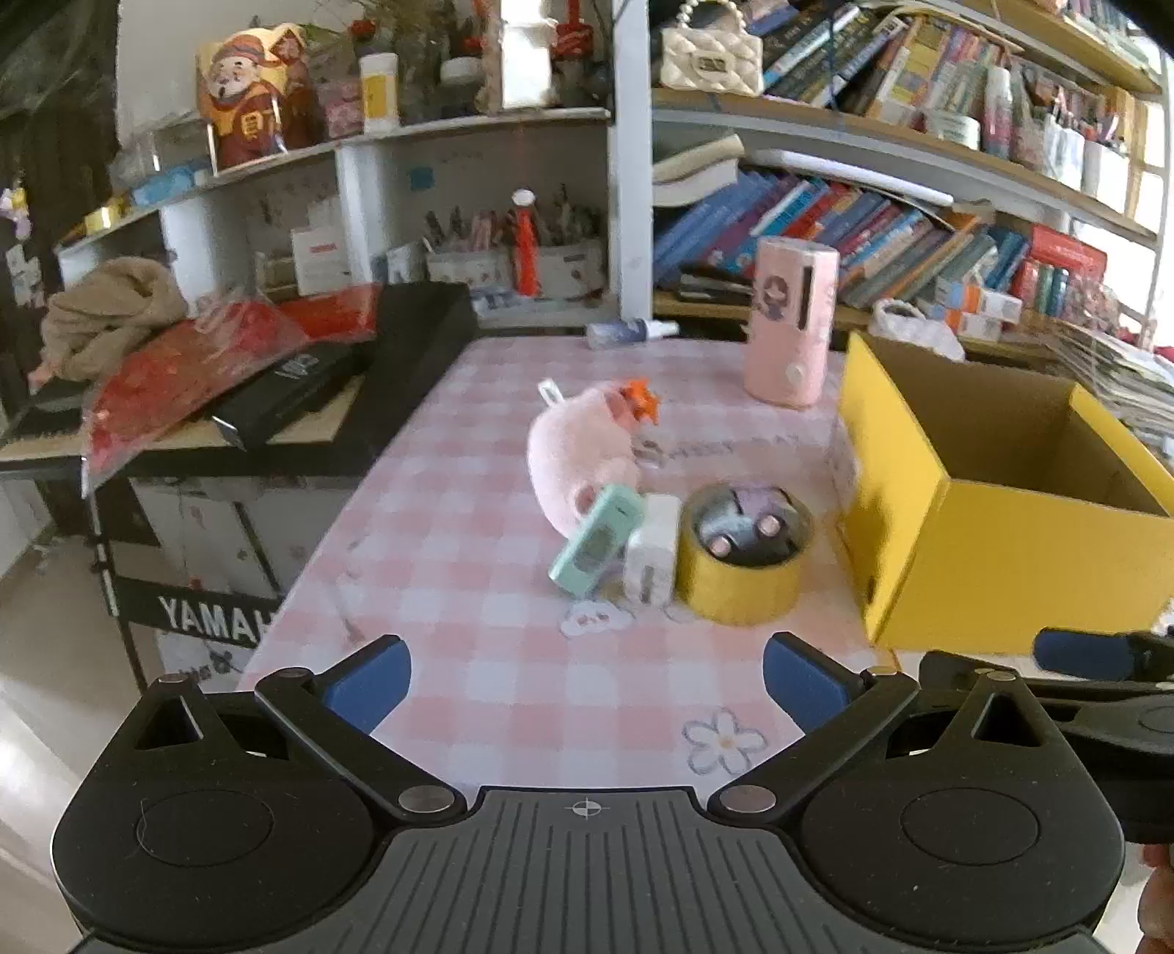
Could you tell me whether the white charger would fit into a gap 0.04 meters wide?
[A] Yes [B] No
Answer: A
I'd like the real length of the white charger, please.
[A] 0.044 meters [B] 0.066 meters [C] 0.029 meters [D] 0.098 meters
Answer: B
Which one is more distant from the lens: the pink cylinder or the tape roll?
[A] the tape roll [B] the pink cylinder
Answer: B
Which lies at the greater depth: the plush or the toy car?
[A] the toy car [B] the plush
Answer: B
